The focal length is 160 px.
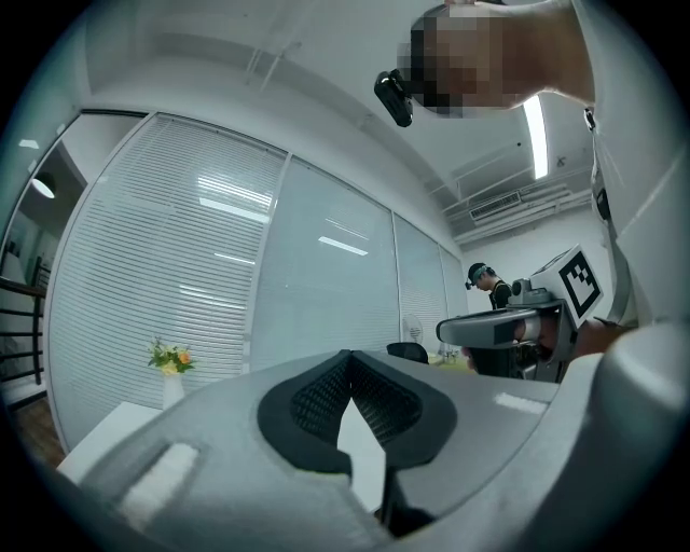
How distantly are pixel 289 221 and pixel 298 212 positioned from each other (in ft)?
0.300

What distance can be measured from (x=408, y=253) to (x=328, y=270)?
37.36 inches

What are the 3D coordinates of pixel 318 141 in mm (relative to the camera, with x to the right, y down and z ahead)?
(-249, -1184, 1198)

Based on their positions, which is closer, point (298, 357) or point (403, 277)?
point (298, 357)

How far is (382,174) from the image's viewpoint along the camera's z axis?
1673 mm

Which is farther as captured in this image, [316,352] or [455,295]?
[455,295]

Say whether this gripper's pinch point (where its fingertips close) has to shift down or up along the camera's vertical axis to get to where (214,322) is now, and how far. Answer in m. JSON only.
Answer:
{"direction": "down", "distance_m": 0.157}

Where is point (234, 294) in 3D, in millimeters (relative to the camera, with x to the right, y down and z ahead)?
(-518, 93, 663)

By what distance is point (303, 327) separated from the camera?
815mm

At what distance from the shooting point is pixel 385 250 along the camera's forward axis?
4.462 feet

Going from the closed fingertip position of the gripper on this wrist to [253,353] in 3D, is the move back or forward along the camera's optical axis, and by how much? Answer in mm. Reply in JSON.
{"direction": "forward", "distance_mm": 537}

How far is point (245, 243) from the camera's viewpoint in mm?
740

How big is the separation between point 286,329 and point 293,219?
0.629 meters

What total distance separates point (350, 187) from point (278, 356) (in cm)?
134.5

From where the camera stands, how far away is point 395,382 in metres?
0.068

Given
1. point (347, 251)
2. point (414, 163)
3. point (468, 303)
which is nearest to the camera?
point (347, 251)

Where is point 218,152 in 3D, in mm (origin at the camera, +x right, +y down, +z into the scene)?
(-792, -758, 704)

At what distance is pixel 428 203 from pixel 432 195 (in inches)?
17.75

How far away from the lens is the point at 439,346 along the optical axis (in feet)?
5.207

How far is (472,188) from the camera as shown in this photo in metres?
2.181

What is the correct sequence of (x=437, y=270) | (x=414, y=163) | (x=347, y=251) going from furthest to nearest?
(x=414, y=163), (x=437, y=270), (x=347, y=251)

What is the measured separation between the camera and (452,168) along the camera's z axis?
1931 millimetres

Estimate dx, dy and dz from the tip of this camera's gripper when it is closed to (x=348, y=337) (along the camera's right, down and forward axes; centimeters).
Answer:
(0.5, 33.4, 84.7)

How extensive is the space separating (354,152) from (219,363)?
2001mm

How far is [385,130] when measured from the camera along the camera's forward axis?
5.718ft

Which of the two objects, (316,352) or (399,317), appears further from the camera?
(399,317)

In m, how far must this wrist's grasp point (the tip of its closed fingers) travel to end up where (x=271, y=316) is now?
0.745
